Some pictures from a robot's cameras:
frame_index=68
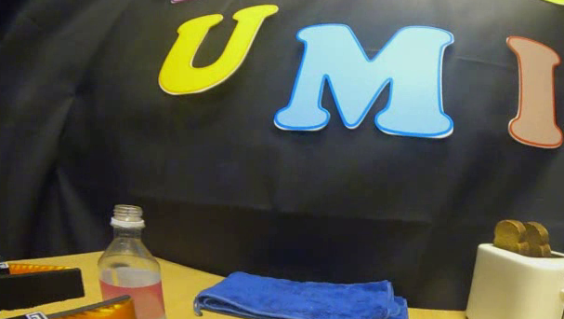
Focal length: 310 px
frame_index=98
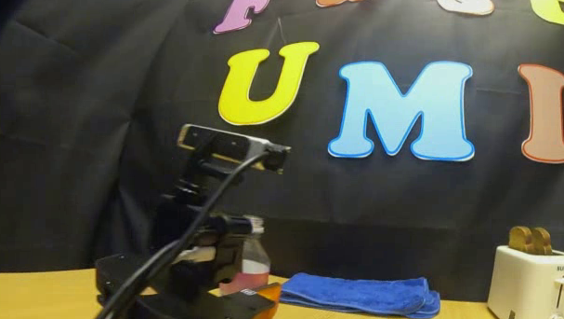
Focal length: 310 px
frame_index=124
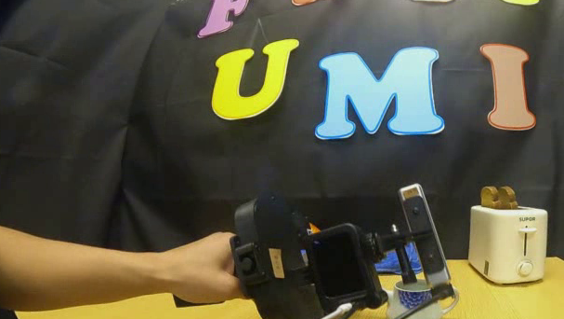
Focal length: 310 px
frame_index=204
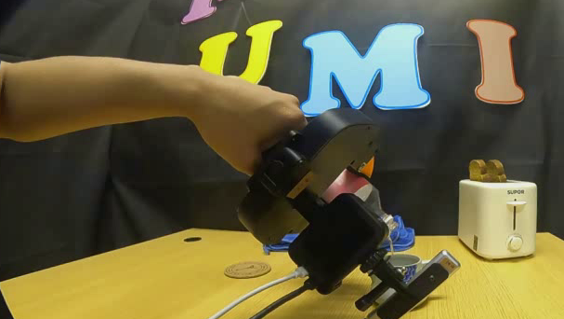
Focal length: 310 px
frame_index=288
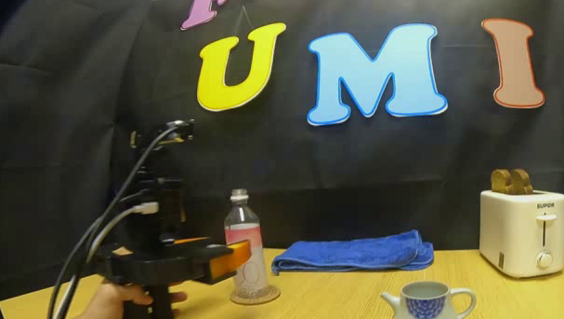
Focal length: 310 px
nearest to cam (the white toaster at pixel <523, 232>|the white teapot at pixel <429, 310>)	white teapot
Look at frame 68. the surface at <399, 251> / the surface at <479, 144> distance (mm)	283
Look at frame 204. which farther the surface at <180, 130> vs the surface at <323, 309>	surface at <180, 130>
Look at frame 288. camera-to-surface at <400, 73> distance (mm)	682
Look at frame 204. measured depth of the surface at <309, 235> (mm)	210
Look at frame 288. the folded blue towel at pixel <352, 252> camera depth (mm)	592
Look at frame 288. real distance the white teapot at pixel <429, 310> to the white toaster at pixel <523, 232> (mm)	251
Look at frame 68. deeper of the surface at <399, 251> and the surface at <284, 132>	surface at <284, 132>
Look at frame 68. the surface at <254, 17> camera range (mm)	711
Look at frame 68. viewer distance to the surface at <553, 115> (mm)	437
